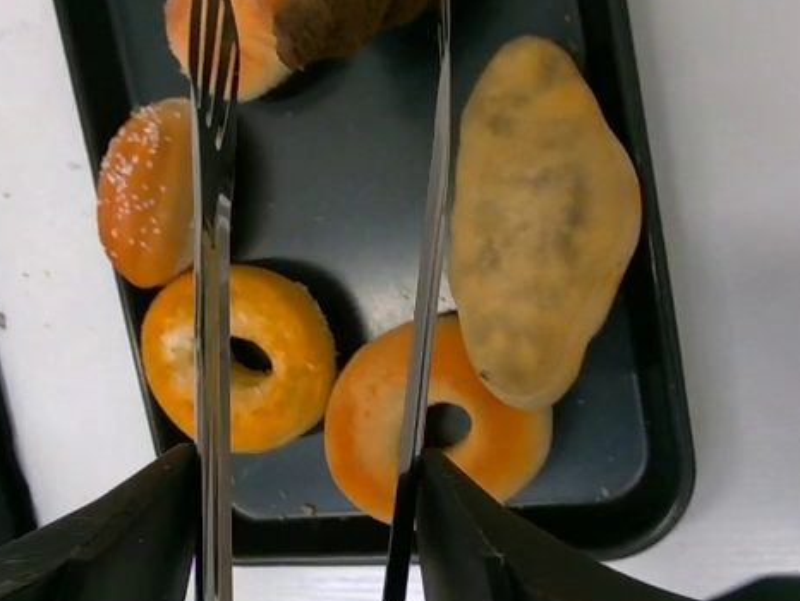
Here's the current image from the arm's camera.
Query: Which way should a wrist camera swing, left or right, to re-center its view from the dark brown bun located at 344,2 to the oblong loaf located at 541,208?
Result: Right
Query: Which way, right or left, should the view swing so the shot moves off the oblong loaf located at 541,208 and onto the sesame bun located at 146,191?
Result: Left
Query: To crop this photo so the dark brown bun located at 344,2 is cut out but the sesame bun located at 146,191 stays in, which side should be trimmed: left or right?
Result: Right
